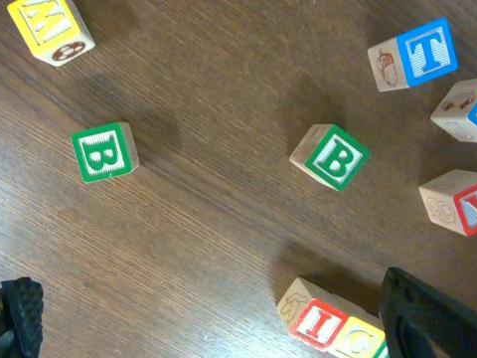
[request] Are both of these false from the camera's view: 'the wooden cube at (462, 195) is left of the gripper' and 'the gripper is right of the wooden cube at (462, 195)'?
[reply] Yes.
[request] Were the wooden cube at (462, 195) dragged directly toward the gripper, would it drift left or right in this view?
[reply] Left.
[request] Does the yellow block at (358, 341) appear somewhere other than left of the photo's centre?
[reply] Yes.
